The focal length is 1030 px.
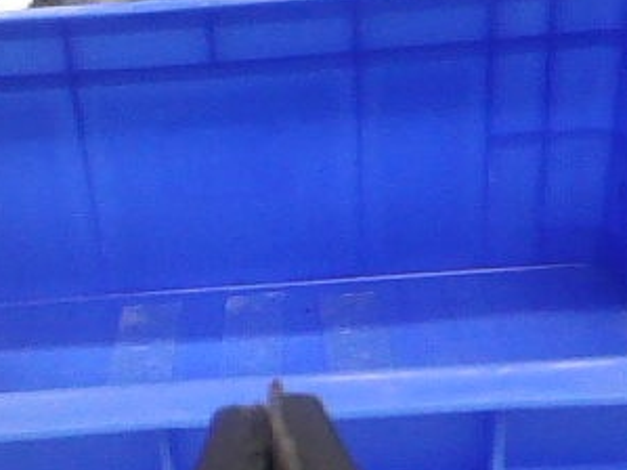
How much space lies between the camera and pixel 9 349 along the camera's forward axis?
0.515m

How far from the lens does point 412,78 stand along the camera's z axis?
0.507 m

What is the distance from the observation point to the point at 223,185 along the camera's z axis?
0.525 metres

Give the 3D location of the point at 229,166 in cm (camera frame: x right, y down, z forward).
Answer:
(-4.3, -3.5, 52.1)

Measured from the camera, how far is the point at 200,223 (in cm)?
53.4

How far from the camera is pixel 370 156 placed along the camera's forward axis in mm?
525

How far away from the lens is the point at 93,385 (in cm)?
48.8

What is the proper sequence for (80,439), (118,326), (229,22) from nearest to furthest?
(80,439)
(229,22)
(118,326)

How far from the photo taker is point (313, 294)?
54.7 centimetres

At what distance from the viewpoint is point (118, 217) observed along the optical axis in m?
0.529

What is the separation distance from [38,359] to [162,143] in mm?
123

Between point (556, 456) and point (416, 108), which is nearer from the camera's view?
point (556, 456)

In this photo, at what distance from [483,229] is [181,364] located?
17.3 cm

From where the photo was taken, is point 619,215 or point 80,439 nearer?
point 80,439

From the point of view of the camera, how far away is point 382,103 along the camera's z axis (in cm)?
51.2

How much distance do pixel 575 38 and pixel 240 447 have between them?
1.451 feet

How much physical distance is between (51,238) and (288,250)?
124 millimetres

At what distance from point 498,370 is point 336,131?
31.2cm

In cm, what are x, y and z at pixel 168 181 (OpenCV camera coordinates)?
(-7.4, -2.7, 52.2)

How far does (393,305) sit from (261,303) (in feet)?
0.225

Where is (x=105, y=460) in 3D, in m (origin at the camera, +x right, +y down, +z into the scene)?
(-0.043, 0.047, 0.216)

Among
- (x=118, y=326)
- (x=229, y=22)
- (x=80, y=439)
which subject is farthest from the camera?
(x=118, y=326)

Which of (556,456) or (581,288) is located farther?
(581,288)
